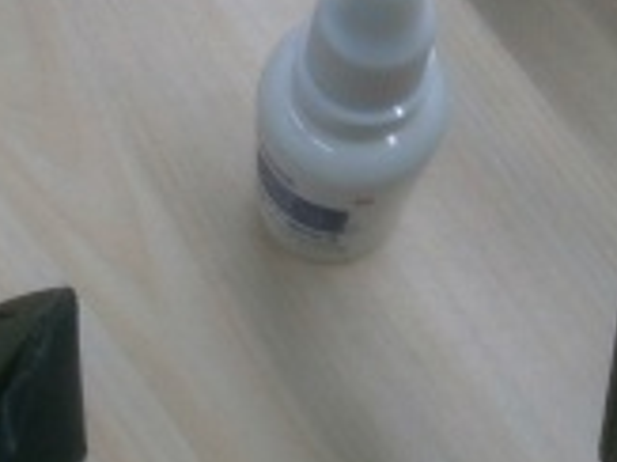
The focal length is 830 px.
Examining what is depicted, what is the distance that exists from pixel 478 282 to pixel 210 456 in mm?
66

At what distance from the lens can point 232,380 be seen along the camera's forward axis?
0.165 meters

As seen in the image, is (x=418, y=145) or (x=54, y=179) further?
(x=54, y=179)

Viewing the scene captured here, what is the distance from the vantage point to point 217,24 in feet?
0.615

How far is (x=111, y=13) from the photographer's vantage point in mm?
187

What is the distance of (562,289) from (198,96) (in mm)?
88

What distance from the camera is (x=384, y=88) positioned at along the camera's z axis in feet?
0.372

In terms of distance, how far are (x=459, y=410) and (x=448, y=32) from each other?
0.085 meters

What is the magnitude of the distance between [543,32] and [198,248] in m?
0.093

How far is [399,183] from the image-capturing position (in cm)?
13.3

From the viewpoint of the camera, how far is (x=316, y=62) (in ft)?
0.378

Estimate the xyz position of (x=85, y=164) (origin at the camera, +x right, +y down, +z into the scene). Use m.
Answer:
(-0.048, -0.014, 0.176)

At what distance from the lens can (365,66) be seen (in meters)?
0.109

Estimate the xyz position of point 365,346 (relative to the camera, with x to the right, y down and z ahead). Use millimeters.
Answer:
(11, 24, 169)

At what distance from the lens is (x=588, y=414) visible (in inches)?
6.65

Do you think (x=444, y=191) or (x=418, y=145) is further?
(x=444, y=191)
